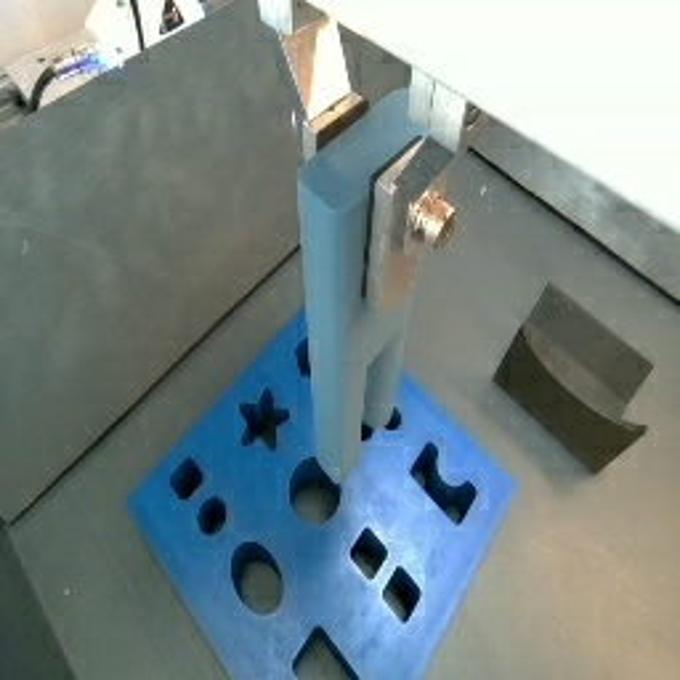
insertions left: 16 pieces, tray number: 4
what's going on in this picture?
a metal gripper is holding a grey-blue forked piece over a blue board with shaped holes in it.

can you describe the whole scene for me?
a gripper with metal jaws holds a grey-blue piece with two prongs above a blue board full of cutouts, including a star and an oval. a dark block with a curved cutout sits off to the right on a grey surface. there's a grey panel on the left and some equipment with wires in the top left corner.

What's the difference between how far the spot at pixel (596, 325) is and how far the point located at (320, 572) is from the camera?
12.9 centimetres

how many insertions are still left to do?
there are 16 pieces left to insert.

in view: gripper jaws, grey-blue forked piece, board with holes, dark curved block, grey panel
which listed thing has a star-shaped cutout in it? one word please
board

